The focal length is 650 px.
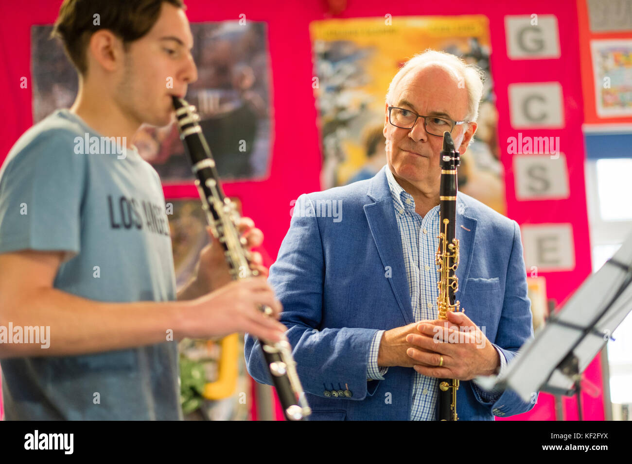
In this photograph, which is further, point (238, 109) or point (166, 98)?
point (238, 109)

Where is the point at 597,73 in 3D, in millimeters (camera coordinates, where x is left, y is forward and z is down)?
(-1331, 3074, -750)

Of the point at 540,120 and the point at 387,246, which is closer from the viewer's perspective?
the point at 387,246

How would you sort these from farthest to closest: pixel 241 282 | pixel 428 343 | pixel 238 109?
pixel 238 109
pixel 428 343
pixel 241 282

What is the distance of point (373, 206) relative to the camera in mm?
1775

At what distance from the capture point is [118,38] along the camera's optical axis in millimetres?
1376

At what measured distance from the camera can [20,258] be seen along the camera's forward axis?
1201mm

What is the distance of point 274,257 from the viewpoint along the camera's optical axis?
9.73ft

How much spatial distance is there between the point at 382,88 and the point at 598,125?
1.06 m

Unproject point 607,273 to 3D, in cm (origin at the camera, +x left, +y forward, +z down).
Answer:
(-68, 152, 10)

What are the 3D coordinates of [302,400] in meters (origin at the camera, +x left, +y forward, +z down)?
(0.03, 1.36, 0.35)

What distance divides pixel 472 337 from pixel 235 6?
1.83m

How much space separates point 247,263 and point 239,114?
1664 millimetres

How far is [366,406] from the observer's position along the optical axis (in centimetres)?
166

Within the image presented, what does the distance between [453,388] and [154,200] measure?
85 cm

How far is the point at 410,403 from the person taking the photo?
165 centimetres

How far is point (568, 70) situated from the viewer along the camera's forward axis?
310cm

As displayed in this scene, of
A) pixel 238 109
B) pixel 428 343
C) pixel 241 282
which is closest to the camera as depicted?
pixel 241 282

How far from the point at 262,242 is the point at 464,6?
145 centimetres

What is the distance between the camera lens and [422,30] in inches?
117

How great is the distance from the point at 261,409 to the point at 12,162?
1939 millimetres

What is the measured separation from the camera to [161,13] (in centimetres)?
139

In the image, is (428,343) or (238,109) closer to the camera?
(428,343)
